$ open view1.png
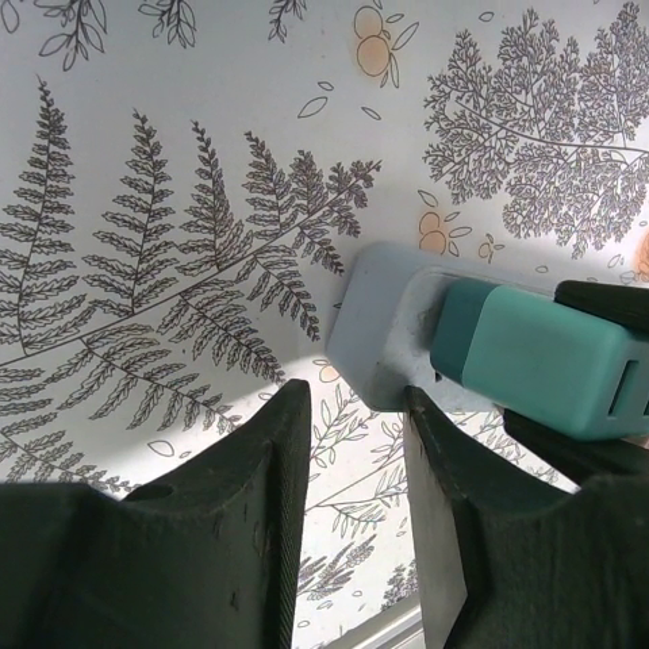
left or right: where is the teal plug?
right
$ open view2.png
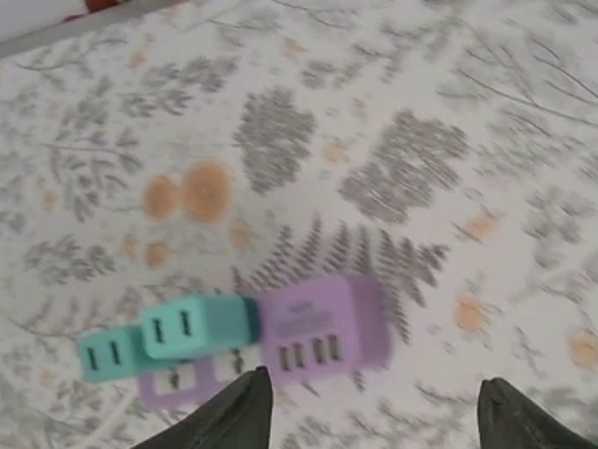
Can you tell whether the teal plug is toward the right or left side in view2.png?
left
